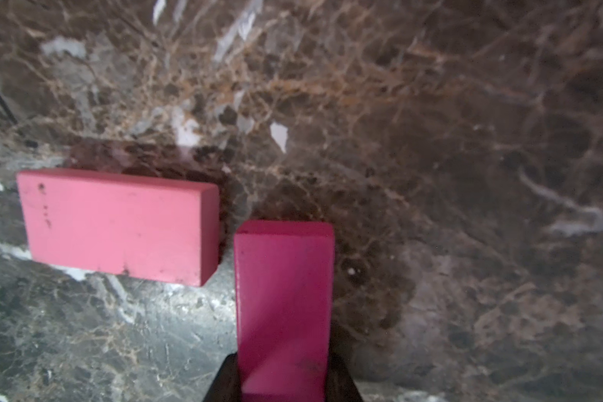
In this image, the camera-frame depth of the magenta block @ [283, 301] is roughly 7.6 centimetres.
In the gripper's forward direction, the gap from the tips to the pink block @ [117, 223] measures 0.7 centimetres.
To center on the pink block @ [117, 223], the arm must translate left.
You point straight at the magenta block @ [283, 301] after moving 0.1 centimetres to the right and 3.3 centimetres up.
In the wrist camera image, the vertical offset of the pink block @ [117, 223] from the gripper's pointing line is 5.1 centimetres up.
